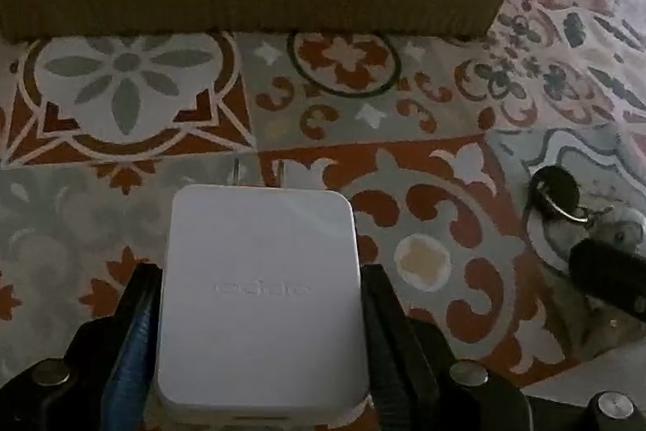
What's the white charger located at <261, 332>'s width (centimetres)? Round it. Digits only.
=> 4
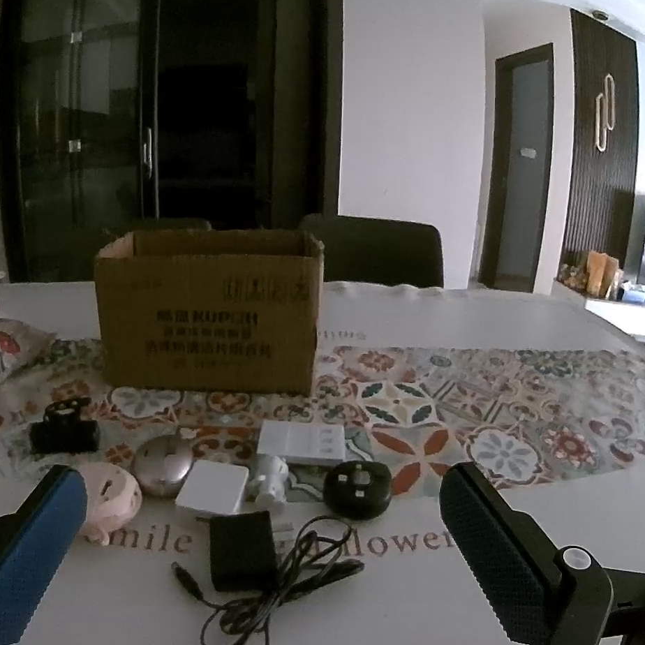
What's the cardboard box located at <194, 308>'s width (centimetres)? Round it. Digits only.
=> 23
